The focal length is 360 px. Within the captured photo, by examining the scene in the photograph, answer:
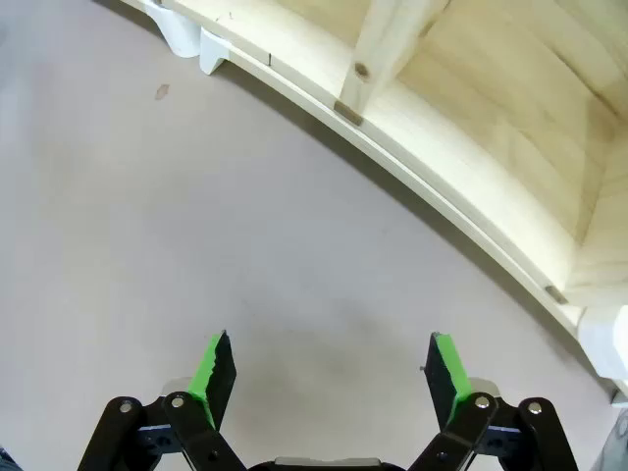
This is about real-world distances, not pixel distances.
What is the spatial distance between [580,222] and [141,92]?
1.213 ft

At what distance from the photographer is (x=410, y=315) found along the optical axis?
26.0cm

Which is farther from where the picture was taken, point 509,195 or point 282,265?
point 282,265

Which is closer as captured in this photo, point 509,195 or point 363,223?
point 509,195

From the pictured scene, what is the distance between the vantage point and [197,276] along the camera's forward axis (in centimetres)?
24.7

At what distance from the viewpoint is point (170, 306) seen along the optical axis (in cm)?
24.1

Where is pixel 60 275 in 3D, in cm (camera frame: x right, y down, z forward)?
(-20.3, 2.4, 23.2)

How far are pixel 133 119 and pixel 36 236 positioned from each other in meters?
0.130

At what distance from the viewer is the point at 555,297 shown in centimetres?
21.3

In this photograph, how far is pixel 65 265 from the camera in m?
0.234

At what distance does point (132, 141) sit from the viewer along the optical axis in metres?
0.256

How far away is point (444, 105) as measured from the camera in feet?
0.692

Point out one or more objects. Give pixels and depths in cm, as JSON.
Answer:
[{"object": "tabletop", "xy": [197, 246], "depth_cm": 25.0}]

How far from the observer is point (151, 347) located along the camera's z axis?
0.768ft

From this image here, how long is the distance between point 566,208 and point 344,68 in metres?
0.185

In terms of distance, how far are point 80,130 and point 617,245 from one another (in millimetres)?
421

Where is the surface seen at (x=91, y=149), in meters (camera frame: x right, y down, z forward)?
(-0.187, -0.080, 0.251)
